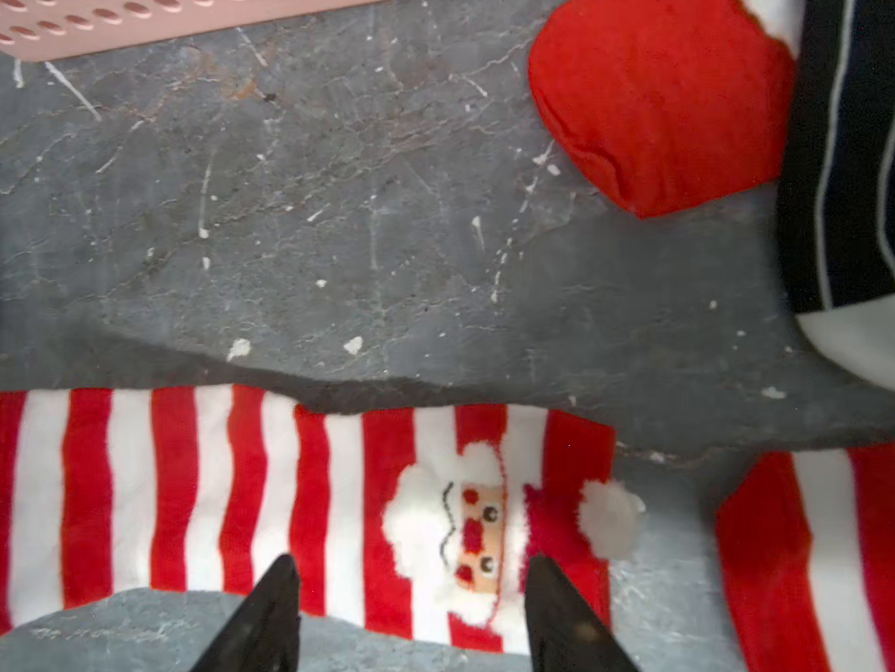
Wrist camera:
(1) If you swept your gaze across the photo from one side edge to the other, which edge, left or right, should you start from to reach the red sock seen at (659, 75) as early as possible?
Solution: right
(2) After a horizontal flip of this photo, the gripper would be on which side of the red-and-white striped sock seen at (85, 495): left or right?
Solution: left
(3) Suppose the red sock seen at (659, 75) gets towed away from the red-and-white striped sock seen at (85, 495). Which side of the red sock seen at (659, 75) is at the back, right or left?
Solution: left
(4) Suppose you tipped the photo onto its side so its top edge faced right. Which of the red-and-white striped sock seen at (85, 495) or the red sock seen at (659, 75) would sit nearer the left edge?
Solution: the red-and-white striped sock
